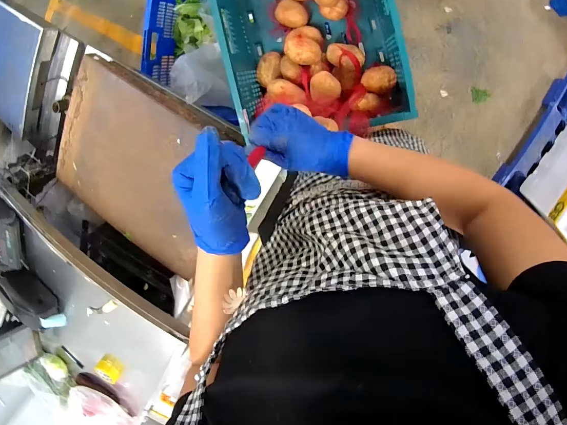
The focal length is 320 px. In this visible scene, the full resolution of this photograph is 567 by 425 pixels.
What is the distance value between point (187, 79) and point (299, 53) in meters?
0.33

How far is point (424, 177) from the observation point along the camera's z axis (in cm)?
34.5

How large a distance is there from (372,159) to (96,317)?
0.95 meters

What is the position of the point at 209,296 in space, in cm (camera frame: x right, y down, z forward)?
(-7.6, 8.8, 31.2)

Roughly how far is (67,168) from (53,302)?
478mm

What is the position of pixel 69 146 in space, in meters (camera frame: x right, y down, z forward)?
(-0.680, -0.193, 0.818)

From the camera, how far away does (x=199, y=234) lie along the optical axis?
281mm

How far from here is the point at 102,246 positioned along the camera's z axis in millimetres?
1315

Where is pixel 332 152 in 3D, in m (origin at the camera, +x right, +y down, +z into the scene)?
(0.062, -0.075, 0.390)

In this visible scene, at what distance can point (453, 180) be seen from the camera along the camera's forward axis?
0.33 meters

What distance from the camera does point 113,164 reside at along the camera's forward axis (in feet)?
2.69

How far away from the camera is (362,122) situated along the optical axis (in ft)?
2.13

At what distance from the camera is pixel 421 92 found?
1109mm

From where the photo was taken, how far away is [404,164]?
358 mm

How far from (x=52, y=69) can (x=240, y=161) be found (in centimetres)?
109.0

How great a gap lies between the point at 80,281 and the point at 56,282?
148mm

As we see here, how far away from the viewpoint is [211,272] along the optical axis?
1.000ft
